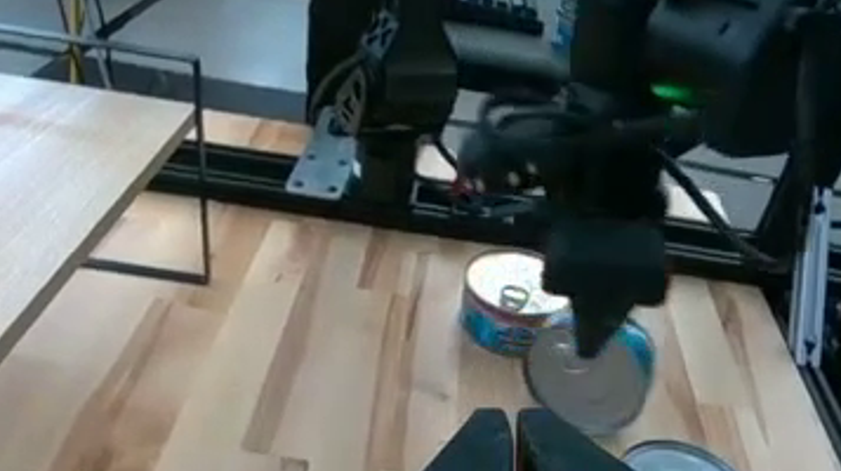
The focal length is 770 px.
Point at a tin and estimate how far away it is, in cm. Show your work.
Pixel: (592, 392)
Edges: (534, 340), (646, 396)
Apparent span = sqrt((646 - 534)^2 + (396 - 340)^2) = 125 px
Actual span: about 8.5 cm
Depth = focal length * actual span / apparent span = 770 * 8.5 / 125 = 52.4 cm
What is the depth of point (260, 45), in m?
3.391
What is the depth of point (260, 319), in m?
0.571
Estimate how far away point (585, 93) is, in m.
0.393
